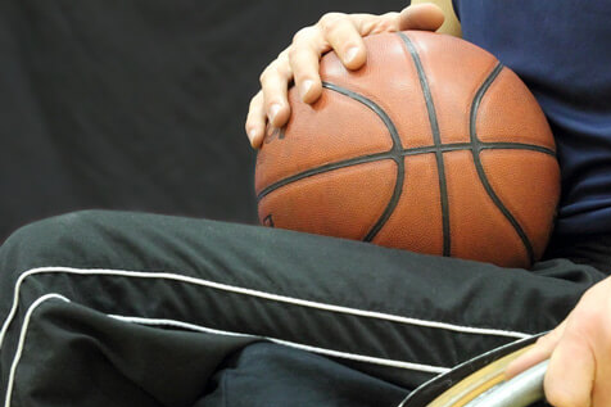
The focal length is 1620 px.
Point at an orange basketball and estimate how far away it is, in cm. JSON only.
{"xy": [417, 155], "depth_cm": 127.4}
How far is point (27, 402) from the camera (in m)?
1.134
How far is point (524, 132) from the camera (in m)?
1.329
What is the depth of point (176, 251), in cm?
119.2
